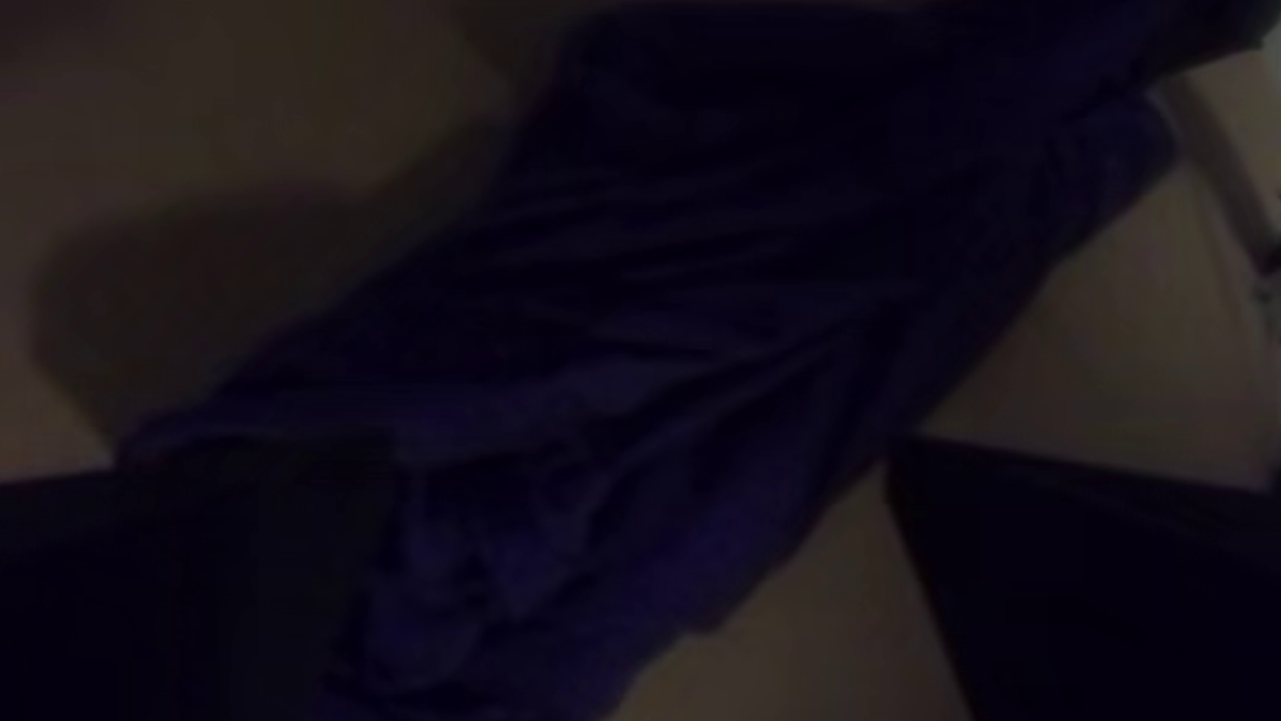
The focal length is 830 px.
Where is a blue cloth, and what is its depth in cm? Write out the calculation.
Location: (806, 182)
Edge pixels: (505, 172), (844, 487)
Apparent size = √((844 − 505)² + (487 − 172)²) = 463 px
Real size ≈ 18.3 cm
Distance from the camera = focal length × real size ÷ apparent size = 830 × 18.3 ÷ 463 = 32.8 cm
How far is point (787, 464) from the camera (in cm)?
30.3
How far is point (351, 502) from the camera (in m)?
0.093
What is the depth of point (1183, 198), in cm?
50.1
